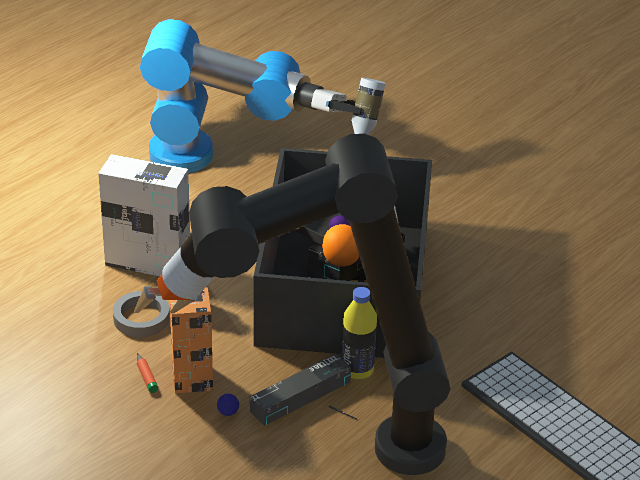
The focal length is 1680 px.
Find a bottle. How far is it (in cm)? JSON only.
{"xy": [368, 105], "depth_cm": 342.9}
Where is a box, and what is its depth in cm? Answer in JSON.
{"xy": [300, 389], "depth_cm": 297.5}
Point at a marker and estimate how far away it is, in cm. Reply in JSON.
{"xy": [147, 374], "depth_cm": 302.5}
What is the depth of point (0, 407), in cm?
297.7
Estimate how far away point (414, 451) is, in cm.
286.7
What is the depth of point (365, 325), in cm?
297.8
